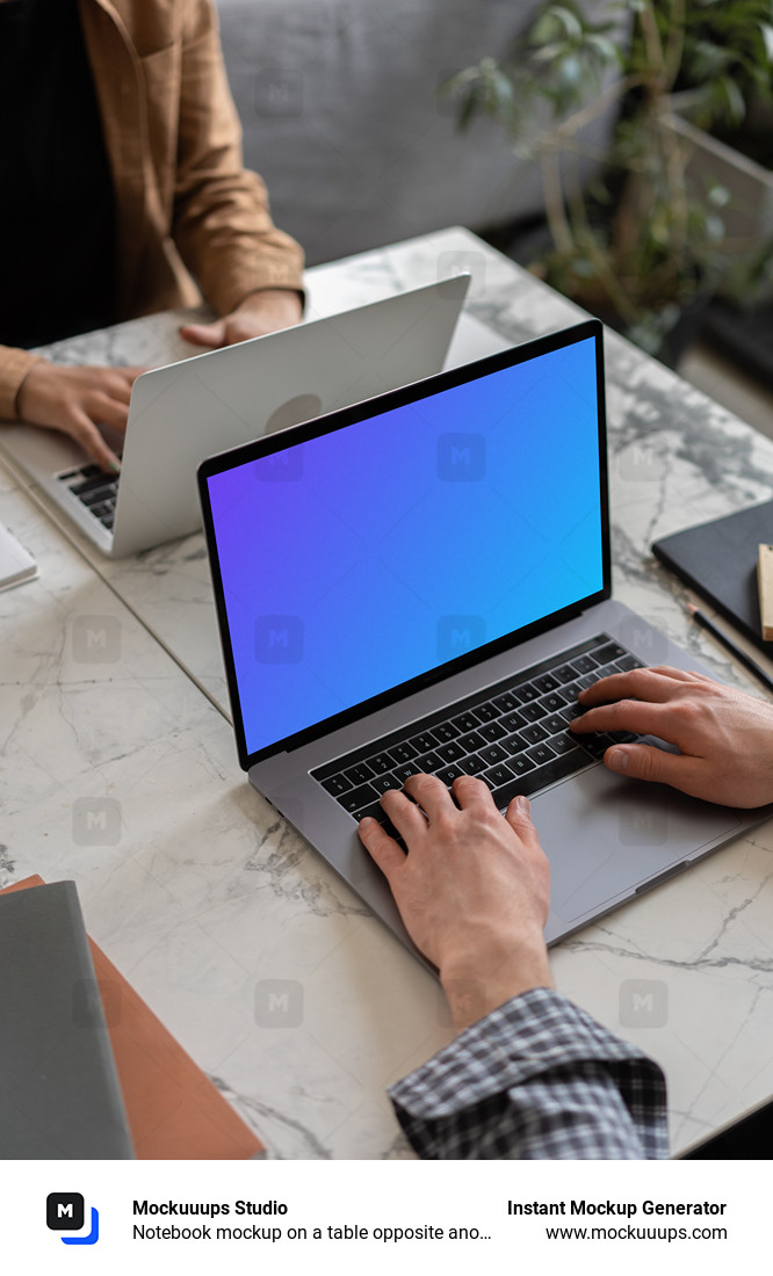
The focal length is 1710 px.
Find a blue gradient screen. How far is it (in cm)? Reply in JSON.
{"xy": [407, 537], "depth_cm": 127.5}
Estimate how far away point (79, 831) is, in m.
1.243
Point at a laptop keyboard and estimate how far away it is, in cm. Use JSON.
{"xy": [489, 737], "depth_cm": 130.4}
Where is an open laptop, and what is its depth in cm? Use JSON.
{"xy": [445, 622], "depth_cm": 132.0}
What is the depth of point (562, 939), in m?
1.188
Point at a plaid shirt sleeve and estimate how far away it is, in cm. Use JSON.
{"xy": [535, 1089], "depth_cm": 108.7}
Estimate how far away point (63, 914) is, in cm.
116.3
